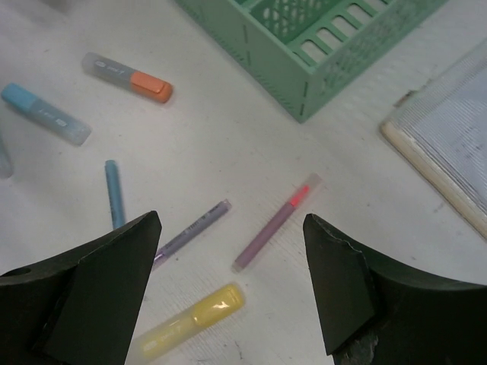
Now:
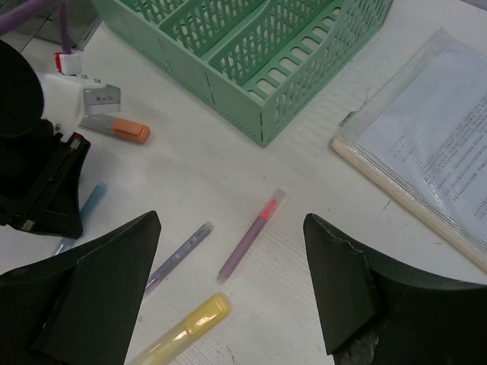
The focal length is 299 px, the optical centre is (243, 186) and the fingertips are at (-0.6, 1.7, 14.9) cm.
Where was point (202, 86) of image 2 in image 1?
[237, 41]
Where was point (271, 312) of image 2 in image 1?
[288, 312]
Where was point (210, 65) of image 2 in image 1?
[252, 16]
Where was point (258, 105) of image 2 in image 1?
[306, 73]
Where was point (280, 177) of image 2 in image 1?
[316, 160]
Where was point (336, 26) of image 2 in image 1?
out of view
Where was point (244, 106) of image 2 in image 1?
[287, 71]
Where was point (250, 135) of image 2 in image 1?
[287, 107]
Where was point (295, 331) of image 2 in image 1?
[312, 337]
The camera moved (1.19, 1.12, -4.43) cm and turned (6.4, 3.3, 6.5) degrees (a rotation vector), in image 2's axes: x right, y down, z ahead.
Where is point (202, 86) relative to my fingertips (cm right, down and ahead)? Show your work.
In image 1: (237, 41)
Lens distortion: small
Corrected for the turn = (237, 41) rotated by (-6.4, -3.3, -6.5) degrees = (207, 82)
Shift in x = 207 - 202 = 5 px, too small to triangulate
Estimated depth: about 35.9 cm
Right of the camera: about -5.0 cm
Down from the camera: about -12.2 cm
From the fingertips = (right, down, depth) - fingertips = (-5.0, -12.2, 35.9) - (-0.6, 1.7, 14.9) = (-4.4, -13.9, 21.0) cm
If I closed now, would that point be between the fingertips? no
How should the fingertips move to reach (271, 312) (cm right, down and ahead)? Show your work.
In image 1: (288, 312)
Lens distortion: small
Corrected for the turn = (288, 312) rotated by (-6.4, -3.3, -6.5) degrees = (289, 347)
Shift in y = 347 - 312 = 35 px
Pixels from centre = 347 - 186 = 161 px
Depth = (focal length * move down - pixels from centre * move ahead) / shift = (299 * 1.12 - 161 * (-4.43)) / 35 = (334.88 - (-713.23)) / 35 = 1048.11 / 35 = 29.9 cm
Right of the camera = (x - centre x) * depth / focal length = (271 - 243) * 29.9 / 299 = 2.8 cm
Down from the camera = (y - centre y) * depth / focal length = (312 - 186) * 29.9 / 299 = 12.6 cm
From the fingertips = (right, down, depth) - fingertips = (2.8, 12.6, 29.9) - (-0.6, 1.7, 14.9) = (3.4, 10.9, 15.0) cm
If I closed now, would that point be between the fingertips? no
